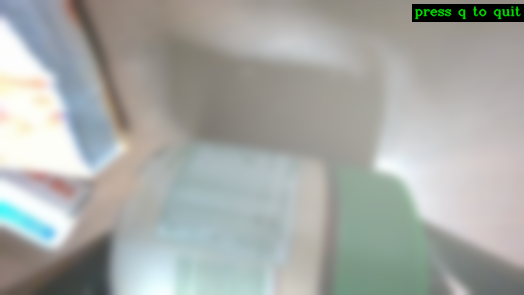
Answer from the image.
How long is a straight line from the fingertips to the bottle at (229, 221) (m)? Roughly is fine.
about 0.03 m

